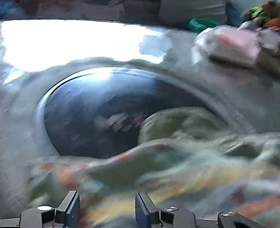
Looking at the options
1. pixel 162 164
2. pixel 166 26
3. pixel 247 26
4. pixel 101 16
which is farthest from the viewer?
pixel 166 26

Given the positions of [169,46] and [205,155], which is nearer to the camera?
[205,155]

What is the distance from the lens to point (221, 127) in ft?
0.986

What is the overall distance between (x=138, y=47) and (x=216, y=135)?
25.8cm

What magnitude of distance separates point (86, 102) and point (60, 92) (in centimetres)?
3.6

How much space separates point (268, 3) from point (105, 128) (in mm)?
2146

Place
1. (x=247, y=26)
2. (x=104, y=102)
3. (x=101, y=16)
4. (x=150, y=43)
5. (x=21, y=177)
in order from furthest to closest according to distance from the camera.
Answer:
1. (x=101, y=16)
2. (x=247, y=26)
3. (x=150, y=43)
4. (x=104, y=102)
5. (x=21, y=177)

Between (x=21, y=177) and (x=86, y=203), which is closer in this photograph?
(x=86, y=203)

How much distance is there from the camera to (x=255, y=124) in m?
0.354

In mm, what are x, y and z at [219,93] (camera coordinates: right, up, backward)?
(126, 34, -404)

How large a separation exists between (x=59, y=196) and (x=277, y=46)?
0.656 m

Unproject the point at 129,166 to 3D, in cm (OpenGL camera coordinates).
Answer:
(-0.8, -4.2, -20.7)

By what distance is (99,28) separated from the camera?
0.526 metres

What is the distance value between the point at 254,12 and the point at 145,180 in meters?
2.231

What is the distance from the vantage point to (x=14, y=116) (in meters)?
0.249

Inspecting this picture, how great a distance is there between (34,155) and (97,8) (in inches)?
65.63

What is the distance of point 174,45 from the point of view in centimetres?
54.2

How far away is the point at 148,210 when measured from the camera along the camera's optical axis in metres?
0.113

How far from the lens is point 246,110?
0.380m

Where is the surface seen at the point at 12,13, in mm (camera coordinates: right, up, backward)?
(-757, 634, -1390)

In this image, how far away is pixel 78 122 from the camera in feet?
0.880

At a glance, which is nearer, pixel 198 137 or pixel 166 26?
pixel 198 137

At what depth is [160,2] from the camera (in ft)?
6.457
